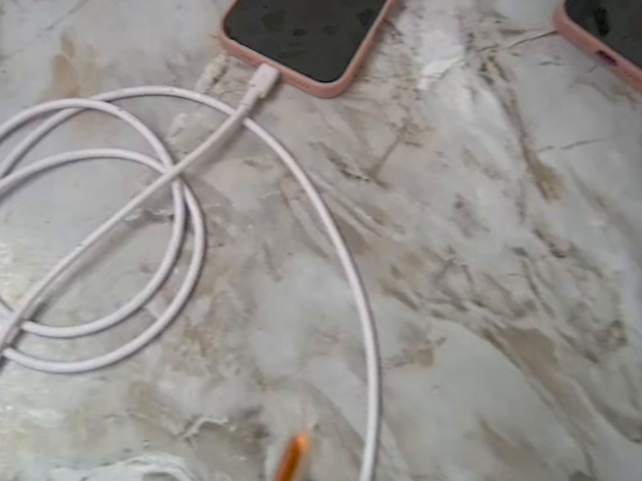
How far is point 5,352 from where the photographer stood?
0.809 ft

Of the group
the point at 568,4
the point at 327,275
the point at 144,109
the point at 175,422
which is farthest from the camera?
the point at 568,4

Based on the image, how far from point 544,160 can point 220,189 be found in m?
0.15

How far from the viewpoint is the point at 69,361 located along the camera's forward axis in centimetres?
24.7

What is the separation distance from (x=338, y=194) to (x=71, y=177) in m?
0.13

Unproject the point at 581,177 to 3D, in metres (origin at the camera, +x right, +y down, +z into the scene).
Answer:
(0.122, -0.030, 0.297)

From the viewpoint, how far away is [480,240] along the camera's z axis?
28.2 centimetres

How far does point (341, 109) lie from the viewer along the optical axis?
11.82 inches

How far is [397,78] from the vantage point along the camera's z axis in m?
0.31

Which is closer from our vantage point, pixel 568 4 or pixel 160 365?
pixel 160 365

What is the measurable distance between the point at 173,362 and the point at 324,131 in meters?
0.12

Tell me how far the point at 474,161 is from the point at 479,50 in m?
0.06

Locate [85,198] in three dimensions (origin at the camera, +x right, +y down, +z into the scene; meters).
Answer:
(-0.111, -0.019, 0.274)

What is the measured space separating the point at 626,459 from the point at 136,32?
288mm

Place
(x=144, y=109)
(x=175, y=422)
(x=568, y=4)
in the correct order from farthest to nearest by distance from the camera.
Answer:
1. (x=568, y=4)
2. (x=144, y=109)
3. (x=175, y=422)

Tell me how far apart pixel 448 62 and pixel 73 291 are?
0.21 m

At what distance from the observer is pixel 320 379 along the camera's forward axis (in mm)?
257

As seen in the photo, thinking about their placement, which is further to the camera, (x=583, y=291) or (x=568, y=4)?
(x=568, y=4)

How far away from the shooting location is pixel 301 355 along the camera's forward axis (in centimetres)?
25.9

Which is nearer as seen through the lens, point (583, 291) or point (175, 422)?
point (175, 422)

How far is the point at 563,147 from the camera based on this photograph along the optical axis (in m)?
0.30

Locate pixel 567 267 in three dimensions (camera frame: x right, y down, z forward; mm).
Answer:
(108, 10, 281)

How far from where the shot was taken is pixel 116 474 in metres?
0.24
